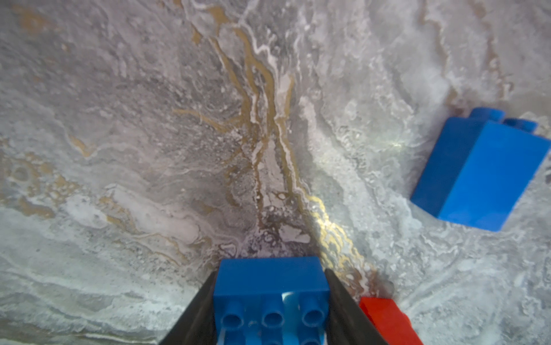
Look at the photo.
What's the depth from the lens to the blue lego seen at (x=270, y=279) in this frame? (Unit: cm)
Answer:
8.3 centimetres
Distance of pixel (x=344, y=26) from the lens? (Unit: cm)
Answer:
7.0 centimetres
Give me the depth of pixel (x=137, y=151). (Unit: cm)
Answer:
7.7 centimetres
